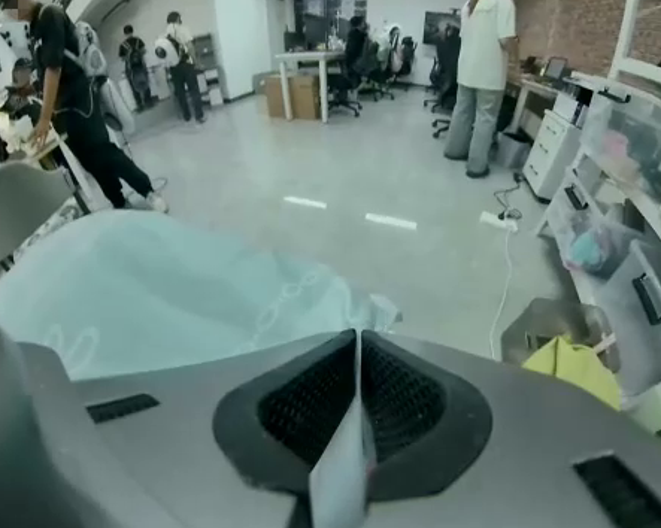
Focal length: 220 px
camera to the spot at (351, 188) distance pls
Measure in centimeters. Roughly 136.2 cm
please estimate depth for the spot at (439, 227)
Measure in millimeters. Roughly 1098 mm
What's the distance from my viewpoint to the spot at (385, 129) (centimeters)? Roughly 203.7 cm
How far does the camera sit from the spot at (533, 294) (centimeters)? Roughly 79.4 cm
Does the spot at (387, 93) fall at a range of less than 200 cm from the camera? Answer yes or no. No
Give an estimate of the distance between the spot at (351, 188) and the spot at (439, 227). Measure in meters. Roughly 0.599 m
